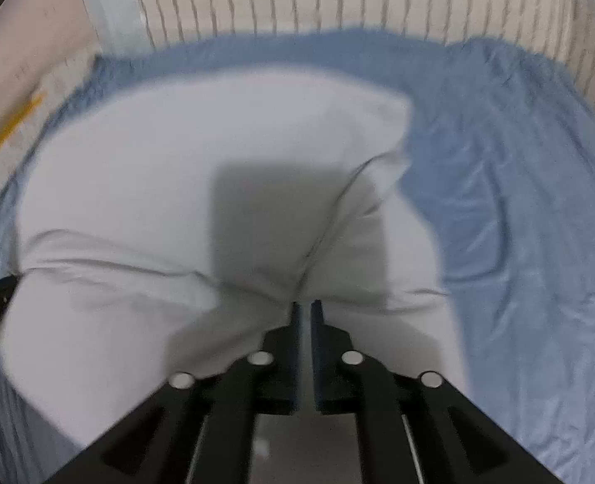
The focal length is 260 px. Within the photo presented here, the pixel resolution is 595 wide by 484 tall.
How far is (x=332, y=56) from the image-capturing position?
0.492 m

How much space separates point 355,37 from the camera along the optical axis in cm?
58.2

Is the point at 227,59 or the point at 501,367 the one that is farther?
the point at 227,59

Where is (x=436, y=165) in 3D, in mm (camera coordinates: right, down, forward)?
(177, -99, 284)

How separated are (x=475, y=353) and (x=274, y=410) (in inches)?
8.01

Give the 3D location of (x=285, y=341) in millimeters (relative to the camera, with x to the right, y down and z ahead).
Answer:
(-4, 35, 86)

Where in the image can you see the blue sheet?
[531,217]

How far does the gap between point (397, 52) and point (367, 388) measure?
2.448 ft

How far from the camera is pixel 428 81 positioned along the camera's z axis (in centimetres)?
41.0

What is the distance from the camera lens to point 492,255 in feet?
0.694

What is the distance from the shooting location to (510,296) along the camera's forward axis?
186 millimetres

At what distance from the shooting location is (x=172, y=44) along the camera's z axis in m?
0.768

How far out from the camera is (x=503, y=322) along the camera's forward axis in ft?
0.577

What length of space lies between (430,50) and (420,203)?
25.42 inches

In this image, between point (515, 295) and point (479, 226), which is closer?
point (515, 295)

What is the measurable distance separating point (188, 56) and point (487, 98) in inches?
35.22

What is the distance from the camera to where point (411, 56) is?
49.1cm

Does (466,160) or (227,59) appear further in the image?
(227,59)

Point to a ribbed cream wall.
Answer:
(344, 4)
